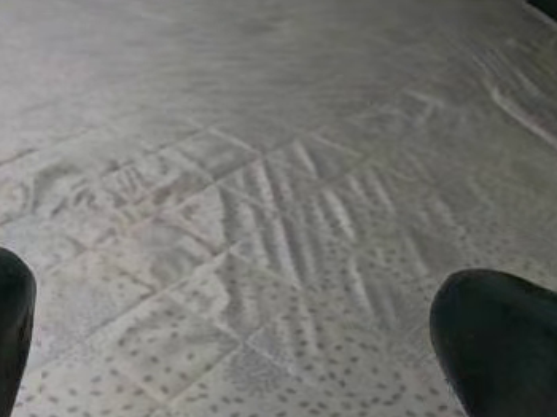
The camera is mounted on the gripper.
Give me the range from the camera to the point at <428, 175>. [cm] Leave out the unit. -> 91.4
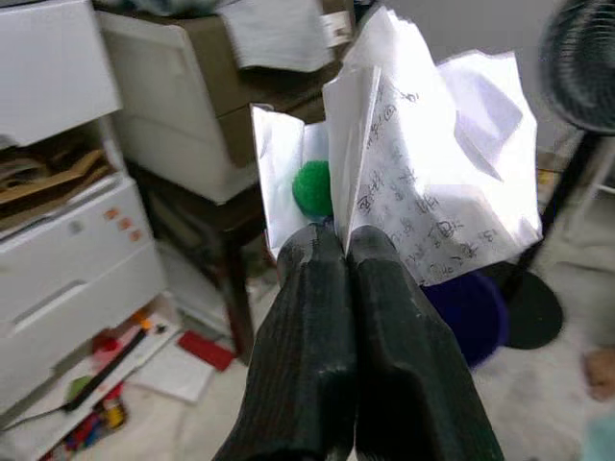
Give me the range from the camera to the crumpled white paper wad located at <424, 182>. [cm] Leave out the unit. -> 10.5
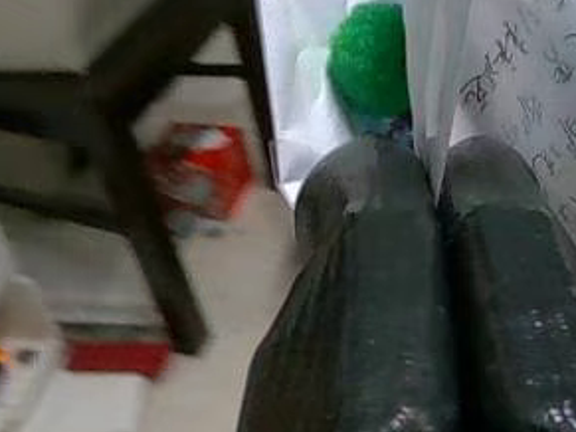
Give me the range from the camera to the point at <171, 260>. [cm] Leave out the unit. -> 107.3
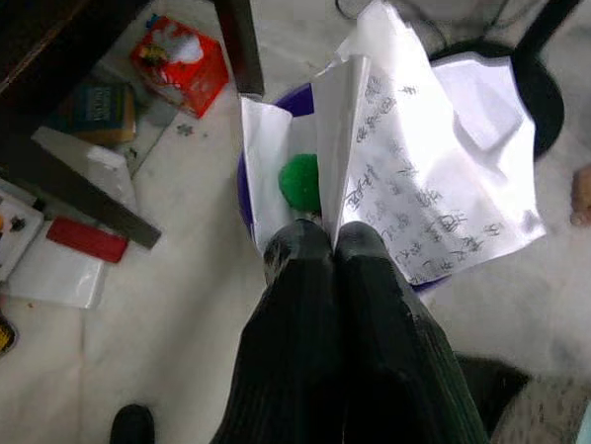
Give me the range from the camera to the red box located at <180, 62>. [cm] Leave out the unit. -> 73.5
